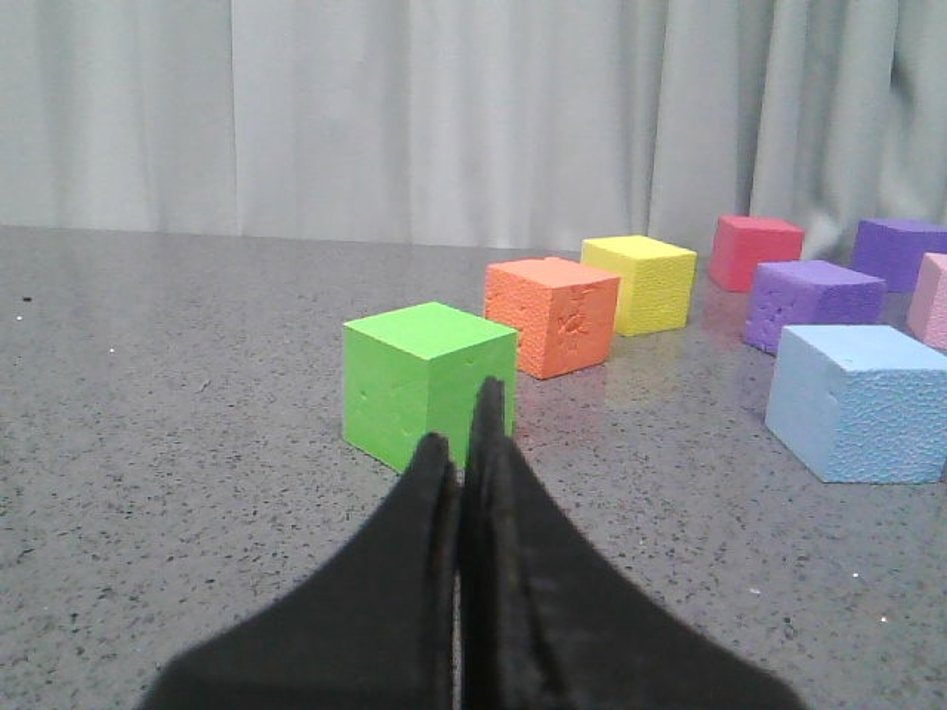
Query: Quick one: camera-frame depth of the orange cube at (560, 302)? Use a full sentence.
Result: From the lens, the orange cube at (560, 302) is about 43.5 cm away.
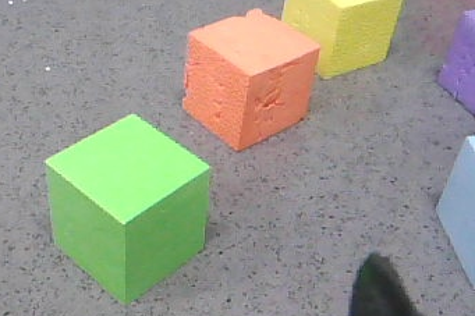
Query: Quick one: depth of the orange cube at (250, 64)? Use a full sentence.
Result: From the lens, the orange cube at (250, 64) is about 41.6 cm away.
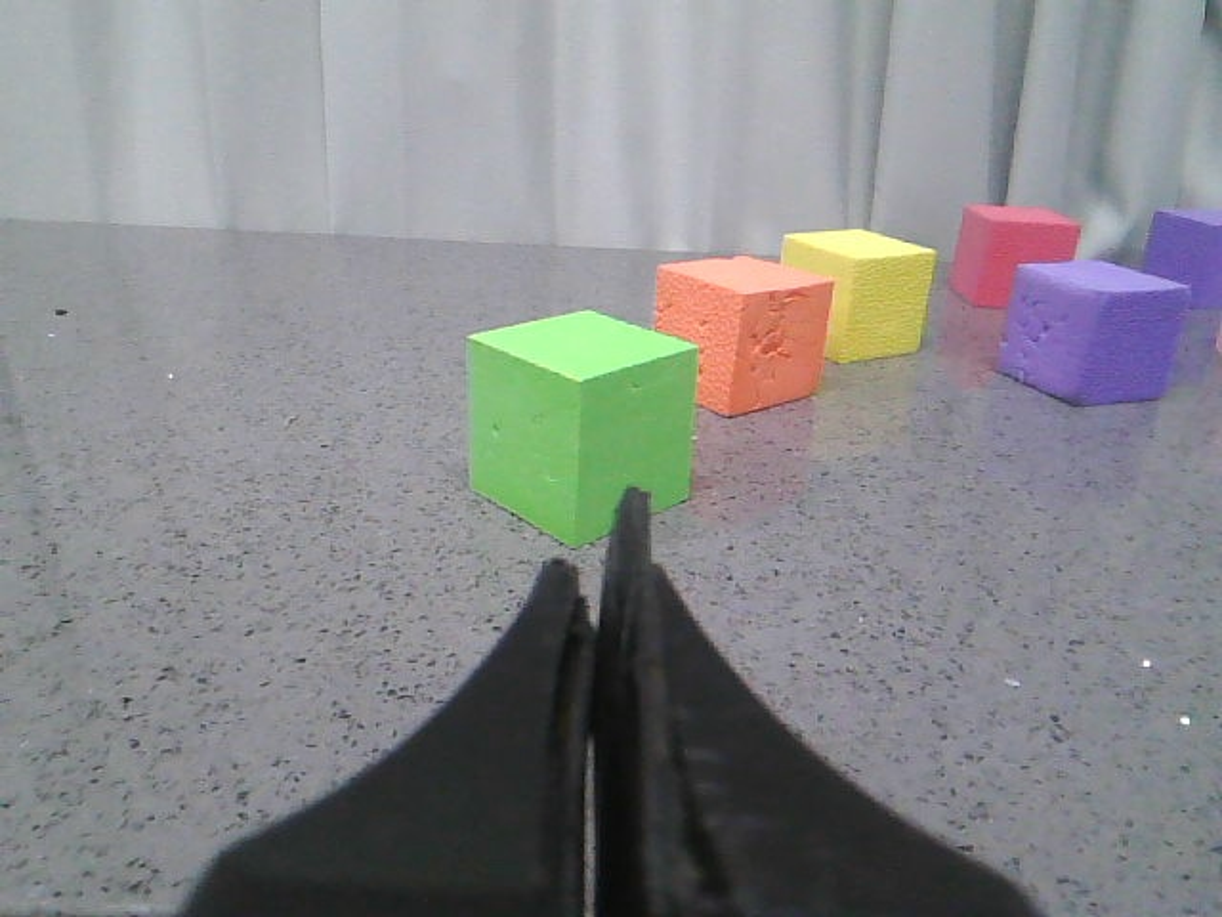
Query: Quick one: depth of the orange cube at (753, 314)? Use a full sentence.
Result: From the lens, the orange cube at (753, 314) is about 42.4 cm away.
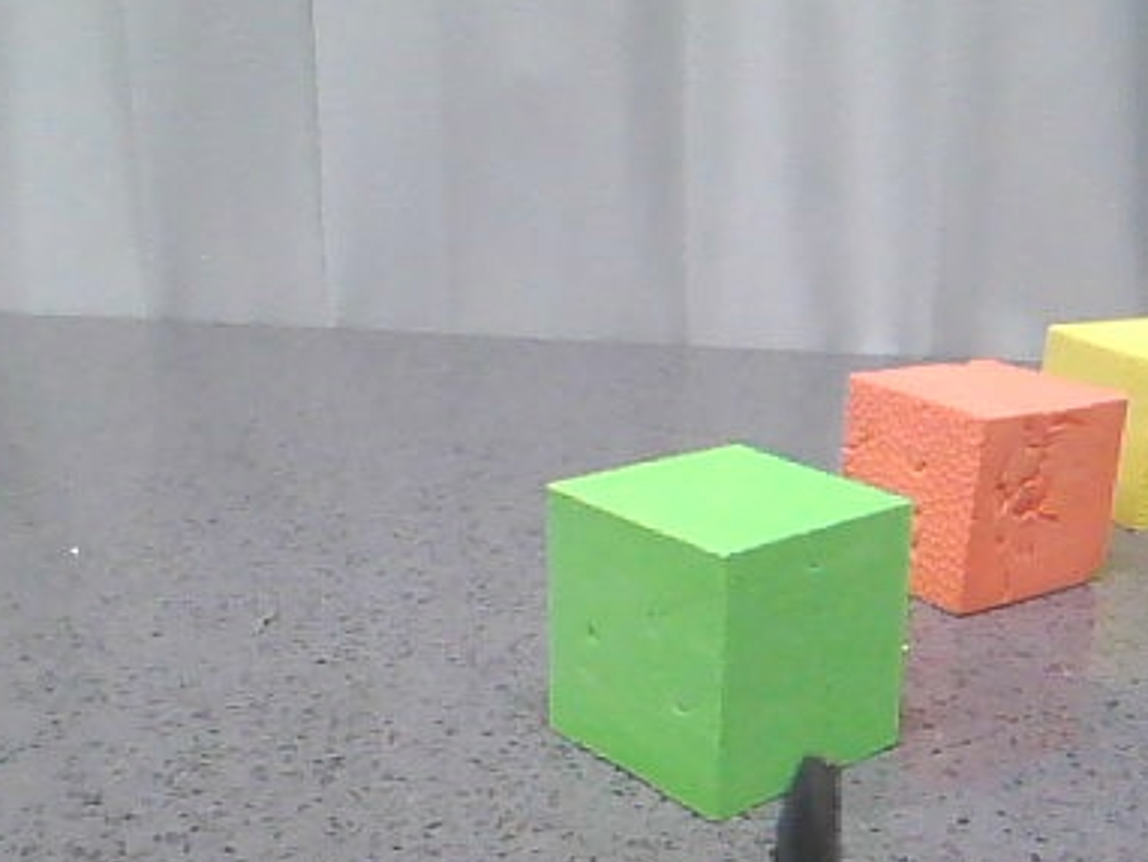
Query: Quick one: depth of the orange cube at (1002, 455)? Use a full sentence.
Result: From the lens, the orange cube at (1002, 455) is about 42.3 cm away.
